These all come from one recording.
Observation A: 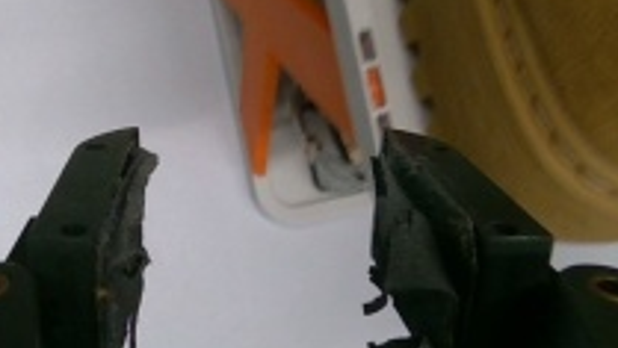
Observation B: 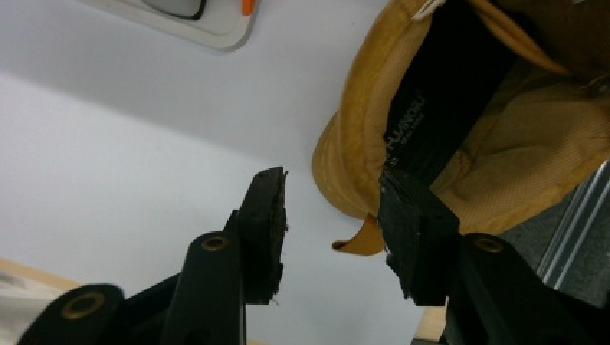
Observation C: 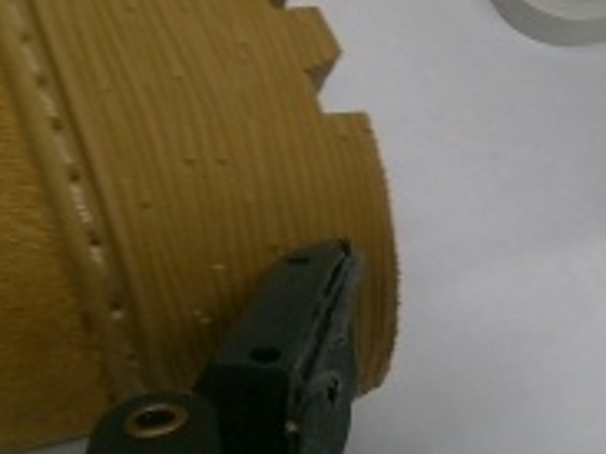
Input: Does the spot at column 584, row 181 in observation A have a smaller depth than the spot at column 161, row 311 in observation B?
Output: No.
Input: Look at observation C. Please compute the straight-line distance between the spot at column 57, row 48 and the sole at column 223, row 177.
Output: 1.1 inches.
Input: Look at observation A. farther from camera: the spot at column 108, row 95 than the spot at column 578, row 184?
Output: Yes.
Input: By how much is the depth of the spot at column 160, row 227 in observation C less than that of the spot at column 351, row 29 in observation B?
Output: 5.7 inches.
